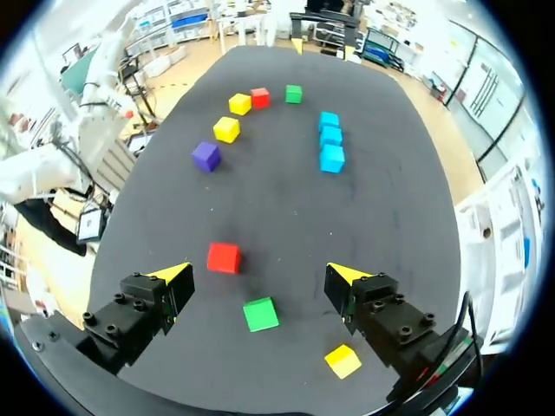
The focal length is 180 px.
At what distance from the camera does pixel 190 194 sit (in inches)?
9.91

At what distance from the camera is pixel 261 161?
276 millimetres

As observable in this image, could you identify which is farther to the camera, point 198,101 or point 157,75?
point 157,75

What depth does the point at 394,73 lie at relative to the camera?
2290mm

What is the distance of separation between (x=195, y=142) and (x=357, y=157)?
28.6 cm

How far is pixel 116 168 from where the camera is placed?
0.46m

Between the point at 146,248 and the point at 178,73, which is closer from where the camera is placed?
the point at 146,248

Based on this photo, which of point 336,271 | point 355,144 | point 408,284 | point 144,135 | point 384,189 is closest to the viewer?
point 336,271

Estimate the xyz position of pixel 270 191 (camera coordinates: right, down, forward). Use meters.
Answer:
(0.008, -0.015, 0.254)

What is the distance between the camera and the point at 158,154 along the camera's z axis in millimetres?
287

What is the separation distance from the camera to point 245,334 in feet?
0.57

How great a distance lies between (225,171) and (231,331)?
0.728 ft

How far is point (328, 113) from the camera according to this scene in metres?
0.29

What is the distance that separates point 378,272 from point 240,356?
0.21 m

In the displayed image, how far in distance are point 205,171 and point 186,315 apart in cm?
20.9

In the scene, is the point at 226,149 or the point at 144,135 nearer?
the point at 226,149

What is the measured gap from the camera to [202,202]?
0.25 meters

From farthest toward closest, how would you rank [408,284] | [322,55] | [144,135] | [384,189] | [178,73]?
[178,73]
[144,135]
[322,55]
[384,189]
[408,284]

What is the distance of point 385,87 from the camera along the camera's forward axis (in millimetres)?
428

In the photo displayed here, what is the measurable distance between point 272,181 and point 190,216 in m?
0.13

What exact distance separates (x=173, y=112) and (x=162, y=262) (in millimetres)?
319

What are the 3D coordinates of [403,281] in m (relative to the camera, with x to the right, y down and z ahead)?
(0.203, 0.117, 0.193)

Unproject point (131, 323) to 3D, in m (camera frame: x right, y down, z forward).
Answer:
(-0.046, 0.042, 0.040)
